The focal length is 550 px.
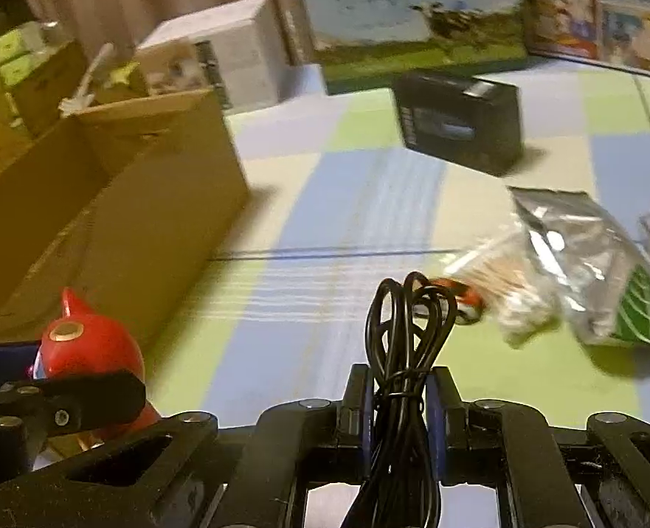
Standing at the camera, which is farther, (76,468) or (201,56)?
(201,56)

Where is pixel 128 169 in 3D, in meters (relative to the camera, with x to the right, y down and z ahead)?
(-0.151, -0.070, 0.398)

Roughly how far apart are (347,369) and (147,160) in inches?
8.79

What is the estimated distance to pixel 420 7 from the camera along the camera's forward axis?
24.38 inches

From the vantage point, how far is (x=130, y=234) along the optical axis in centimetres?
40.5

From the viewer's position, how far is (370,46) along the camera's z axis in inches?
26.14

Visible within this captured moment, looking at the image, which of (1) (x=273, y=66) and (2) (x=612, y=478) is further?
(1) (x=273, y=66)

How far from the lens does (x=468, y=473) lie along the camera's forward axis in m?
0.087

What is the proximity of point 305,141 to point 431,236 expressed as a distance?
9.71 inches

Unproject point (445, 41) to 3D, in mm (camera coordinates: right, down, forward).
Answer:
(147, -282, 645)

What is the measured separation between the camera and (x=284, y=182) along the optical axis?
1.901 feet

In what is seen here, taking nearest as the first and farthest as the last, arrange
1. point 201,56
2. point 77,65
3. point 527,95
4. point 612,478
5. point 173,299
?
1. point 612,478
2. point 173,299
3. point 527,95
4. point 201,56
5. point 77,65

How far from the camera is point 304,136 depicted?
648 millimetres

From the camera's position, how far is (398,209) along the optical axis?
19.47 inches

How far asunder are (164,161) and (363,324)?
20.9 cm

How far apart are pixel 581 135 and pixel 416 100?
176mm

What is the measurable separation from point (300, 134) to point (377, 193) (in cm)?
17.9

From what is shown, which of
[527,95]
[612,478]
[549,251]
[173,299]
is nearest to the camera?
[612,478]

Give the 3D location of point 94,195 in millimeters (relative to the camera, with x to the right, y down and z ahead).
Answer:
(-280, -80, 617)

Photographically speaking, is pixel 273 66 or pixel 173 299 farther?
pixel 273 66

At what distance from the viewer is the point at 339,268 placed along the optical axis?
45.5 centimetres

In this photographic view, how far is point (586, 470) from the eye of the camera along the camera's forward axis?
77 millimetres

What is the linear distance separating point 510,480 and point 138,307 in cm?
39.2
